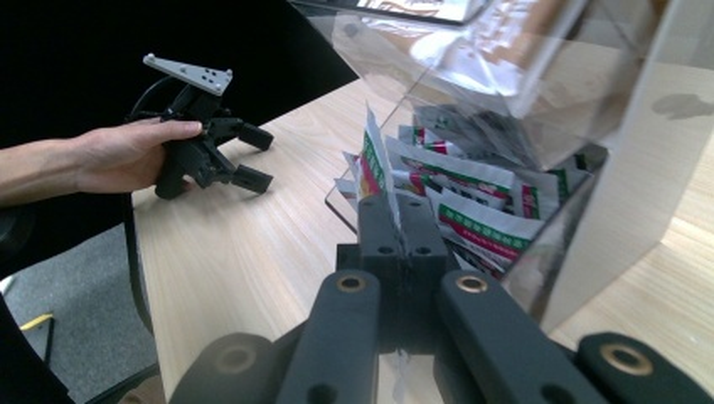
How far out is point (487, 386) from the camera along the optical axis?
0.053 meters

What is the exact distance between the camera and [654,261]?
24.5 centimetres

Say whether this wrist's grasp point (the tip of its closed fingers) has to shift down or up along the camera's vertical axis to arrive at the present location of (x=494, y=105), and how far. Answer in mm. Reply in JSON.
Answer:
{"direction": "up", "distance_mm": 42}

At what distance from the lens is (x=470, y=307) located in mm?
65

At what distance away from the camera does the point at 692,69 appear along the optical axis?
15.3cm

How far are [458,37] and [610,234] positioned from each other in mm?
148

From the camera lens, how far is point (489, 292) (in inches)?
2.72

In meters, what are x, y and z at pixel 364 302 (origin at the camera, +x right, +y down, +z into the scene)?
(0.002, 0.018, 0.066)

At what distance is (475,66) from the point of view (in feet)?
0.402

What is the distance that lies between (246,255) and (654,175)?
30.6 centimetres

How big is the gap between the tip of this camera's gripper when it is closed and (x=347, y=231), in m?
0.224

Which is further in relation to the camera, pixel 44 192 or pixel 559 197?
pixel 44 192

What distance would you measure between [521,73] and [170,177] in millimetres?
408

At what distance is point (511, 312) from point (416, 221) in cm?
3.7

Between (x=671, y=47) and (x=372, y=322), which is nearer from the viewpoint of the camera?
(x=372, y=322)

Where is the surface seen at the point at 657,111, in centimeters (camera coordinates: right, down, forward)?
(13.0, -3.9, 15.5)

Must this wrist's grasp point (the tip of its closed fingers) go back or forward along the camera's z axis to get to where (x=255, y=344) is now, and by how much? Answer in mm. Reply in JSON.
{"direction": "back", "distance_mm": 54}

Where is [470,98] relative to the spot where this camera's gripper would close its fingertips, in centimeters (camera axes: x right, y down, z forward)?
(3.4, -4.7, 2.3)

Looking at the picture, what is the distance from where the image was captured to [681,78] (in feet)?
0.498

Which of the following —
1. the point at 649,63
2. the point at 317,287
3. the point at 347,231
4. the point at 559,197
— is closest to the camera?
the point at 649,63

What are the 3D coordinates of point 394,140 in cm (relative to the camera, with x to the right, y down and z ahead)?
(2.2, -3.5, 20.3)

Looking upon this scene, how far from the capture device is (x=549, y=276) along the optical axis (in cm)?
19.6

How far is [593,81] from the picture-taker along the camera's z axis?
13.2 cm

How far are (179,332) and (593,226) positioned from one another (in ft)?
0.974

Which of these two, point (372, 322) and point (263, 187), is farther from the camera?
point (263, 187)

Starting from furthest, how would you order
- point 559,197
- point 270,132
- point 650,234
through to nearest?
point 270,132, point 650,234, point 559,197

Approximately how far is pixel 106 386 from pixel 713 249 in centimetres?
141.0
